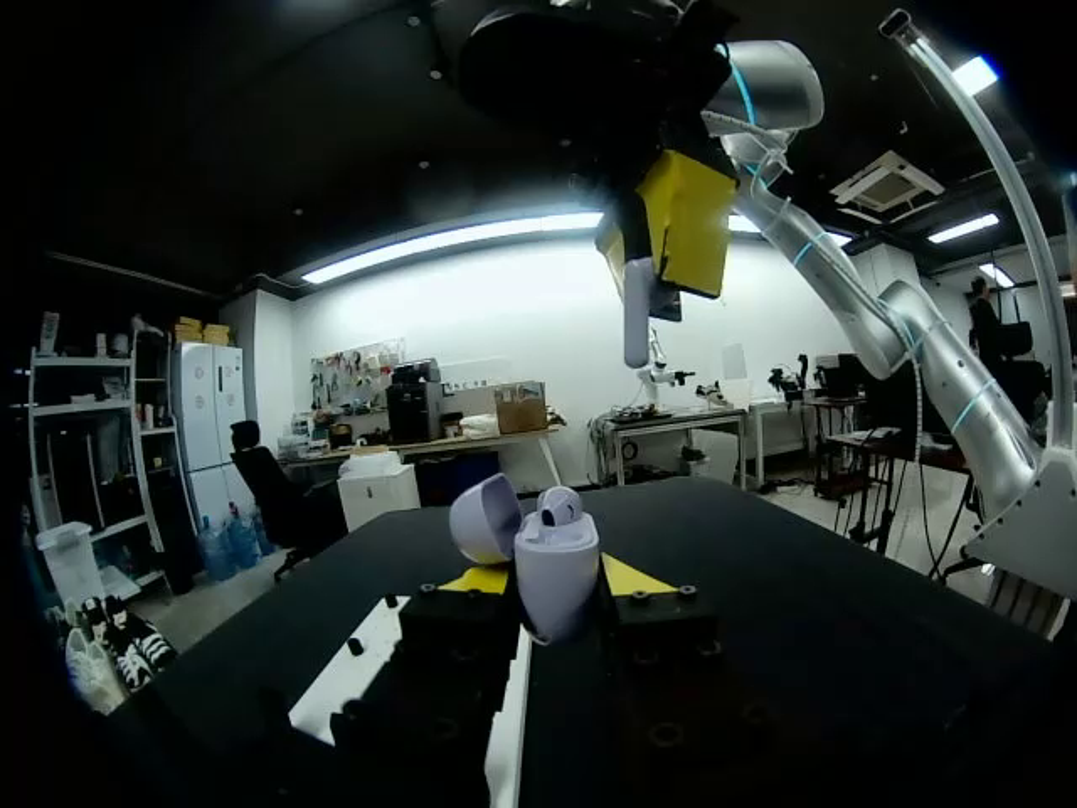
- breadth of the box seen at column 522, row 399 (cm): 32.6
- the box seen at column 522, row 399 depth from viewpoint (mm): 2439
